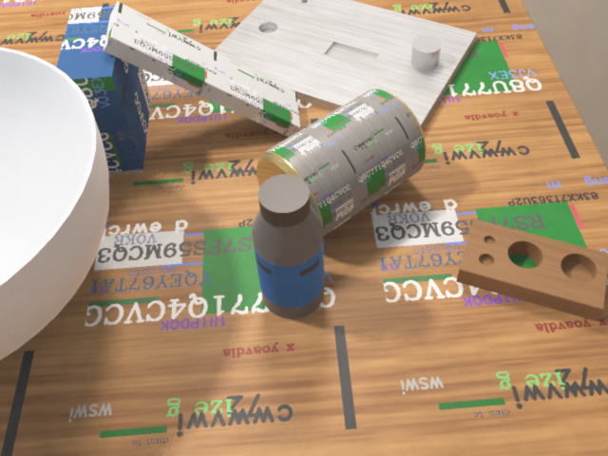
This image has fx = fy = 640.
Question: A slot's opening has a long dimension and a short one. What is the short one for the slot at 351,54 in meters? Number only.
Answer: 0.02

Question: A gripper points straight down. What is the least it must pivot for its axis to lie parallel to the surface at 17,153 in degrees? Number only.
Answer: 37

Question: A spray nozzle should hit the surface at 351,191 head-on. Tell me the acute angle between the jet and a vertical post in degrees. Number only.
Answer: 68

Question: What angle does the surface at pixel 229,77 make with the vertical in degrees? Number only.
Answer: 53

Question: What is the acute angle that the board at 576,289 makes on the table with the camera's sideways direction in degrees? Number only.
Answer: 21

